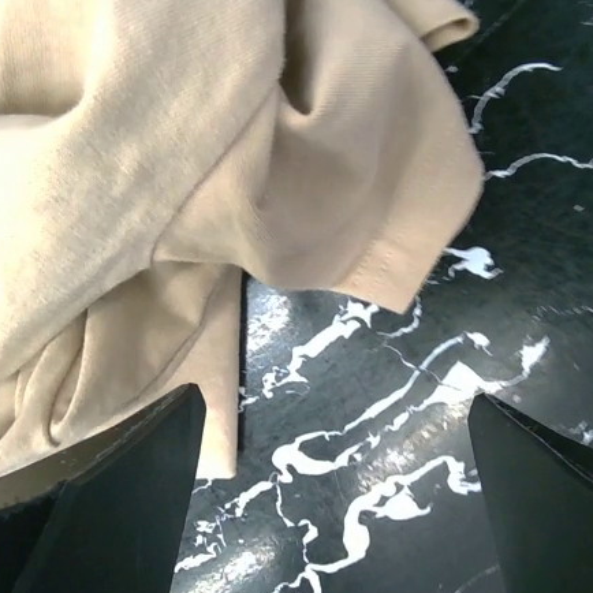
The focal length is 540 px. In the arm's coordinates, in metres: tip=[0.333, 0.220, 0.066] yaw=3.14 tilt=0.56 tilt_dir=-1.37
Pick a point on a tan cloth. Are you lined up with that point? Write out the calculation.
Tan cloth: at (105, 156)
Going straight down, the gripper lands at: (351, 336)
Offset right in the picture ≈ -0.040 m
Offset up in the picture ≈ 0.066 m
Picture right, in the arm's axes = (cos(yaw), sin(yaw)) = (cos(3.14), sin(3.14)) = (-1.000, 0.002)
Picture up, in the arm's axes = (-sin(yaw), cos(yaw)) = (-0.002, -1.000)
Move = offset right × picture right + offset up × picture up = -0.040 × (-1.000, 0.002) + 0.066 × (-0.002, -1.000) = (0.040, -0.066) m
Goal = tip + move = (0.333, 0.220) + (0.040, -0.066) = (0.373, 0.154) m
Distance to move = √(0.040² + (-0.066)²) = 0.077 m
Lined up (within 0.02 m)? 0.077 ≥ 0.02, so no
